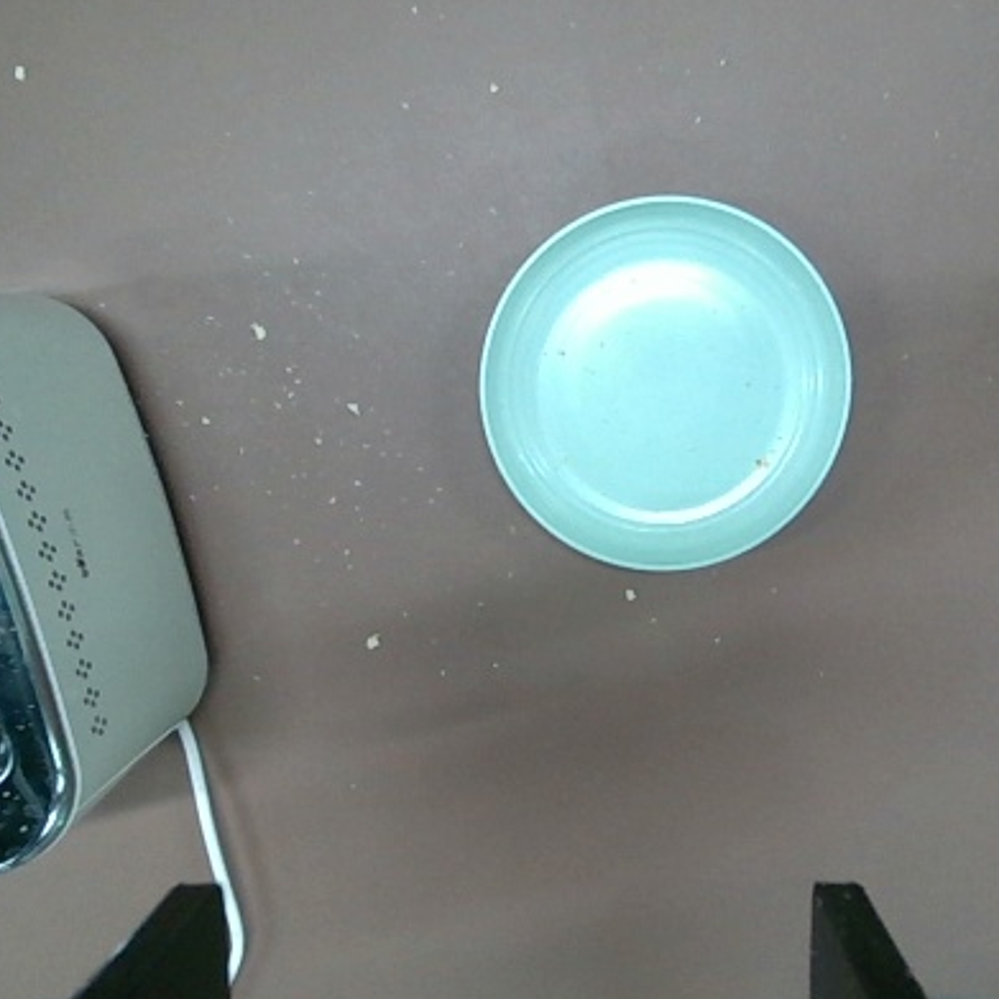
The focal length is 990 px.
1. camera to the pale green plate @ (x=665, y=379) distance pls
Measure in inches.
21.5 in.
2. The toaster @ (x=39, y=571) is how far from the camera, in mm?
404 mm.
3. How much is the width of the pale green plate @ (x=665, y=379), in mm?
201 mm.
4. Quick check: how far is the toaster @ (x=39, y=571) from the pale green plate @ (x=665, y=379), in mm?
320 mm.
